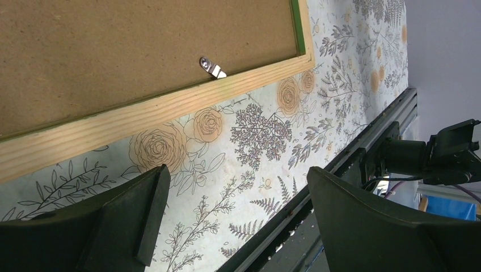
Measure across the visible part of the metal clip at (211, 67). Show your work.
Real size: about 2.2 cm
Opposite edges: (199, 59), (224, 77)
Apparent size = sqrt((224 - 199)^2 + (77 - 59)^2) = 31 px
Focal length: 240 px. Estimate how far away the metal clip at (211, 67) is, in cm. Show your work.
Distance from the camera = focal length * real size / apparent size = 240 * 2.2 / 31 = 17.0 cm
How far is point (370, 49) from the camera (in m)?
0.40
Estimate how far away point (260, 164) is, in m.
0.23
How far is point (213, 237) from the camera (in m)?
0.19
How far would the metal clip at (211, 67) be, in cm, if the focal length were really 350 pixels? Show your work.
Distance from the camera = focal length * real size / apparent size = 350 * 2.2 / 31 = 24.8 cm
